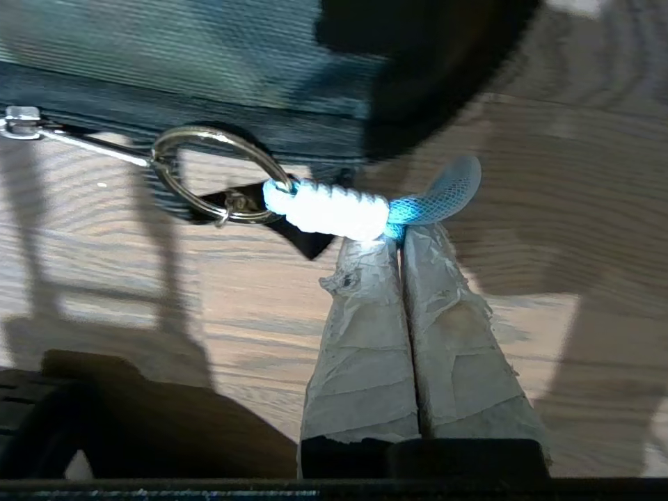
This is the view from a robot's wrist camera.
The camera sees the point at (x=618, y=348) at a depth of 30.9 centimeters.
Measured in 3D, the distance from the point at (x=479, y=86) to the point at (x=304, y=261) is 15.2 centimeters.
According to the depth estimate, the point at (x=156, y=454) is 43.9 centimeters from the camera.
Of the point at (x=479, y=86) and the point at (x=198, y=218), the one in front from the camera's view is the point at (x=479, y=86).
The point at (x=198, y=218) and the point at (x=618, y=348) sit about 30.3 centimeters from each other.
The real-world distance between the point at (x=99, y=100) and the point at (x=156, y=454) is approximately 33.9 centimeters.
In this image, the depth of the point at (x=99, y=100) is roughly 24.8 centimeters.
